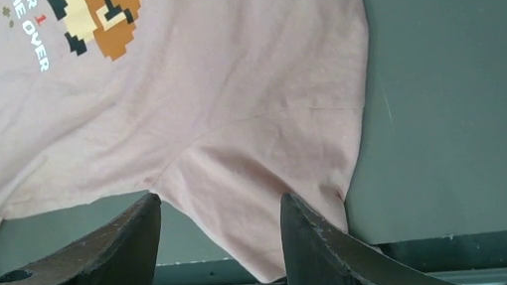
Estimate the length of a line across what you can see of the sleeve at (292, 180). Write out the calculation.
True size: about 12.7 cm
Endpoints: (227, 125), (346, 225)
Size in the image = sqrt((346 - 227)^2 + (225 - 125)^2) = 155 px
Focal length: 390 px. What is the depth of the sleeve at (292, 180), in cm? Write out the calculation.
Distance from the camera = focal length * true size / size in the image = 390 * 12.7 / 155 = 32.0 cm
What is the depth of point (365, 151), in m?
0.296
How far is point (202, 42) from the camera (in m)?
0.322
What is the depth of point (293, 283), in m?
0.120
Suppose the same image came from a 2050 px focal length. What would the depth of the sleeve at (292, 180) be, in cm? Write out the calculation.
Distance from the camera = focal length * true size / size in the image = 2050 * 12.7 / 155 = 168.0 cm
